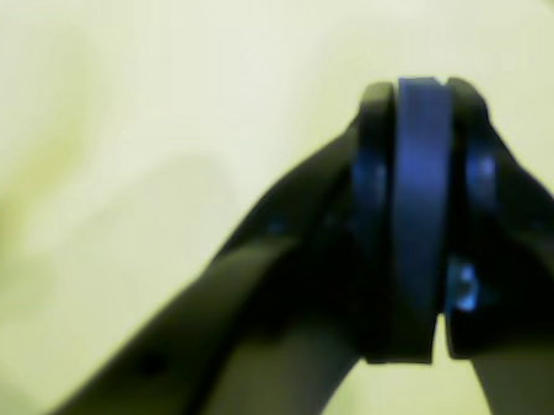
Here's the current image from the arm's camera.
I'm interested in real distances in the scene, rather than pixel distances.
distance from the point at (78, 284) to the point at (472, 217)? A rough figure will do. Tell me briefly. Answer: Roughly 6 in in a straight line.
Compute the depth of the point at (487, 84) in camera coordinates. A rough figure will do. Tell me briefly. Answer: Close to 10 in.
Estimate the distance between the camera and the point at (472, 217). A rough figure will do. Tell me briefly. Answer: It's about 4 in away.
Find out if the point at (178, 208) is farther than 6 in from the camera Answer: yes
distance from camera to the point at (78, 284)? A rough figure will do. Tell me briefly. Answer: Estimated at 9 in.
Kindly provide the distance between the point at (178, 208) and the point at (48, 127). A rough figure will do. Tell me briefly. Answer: About 2 in.
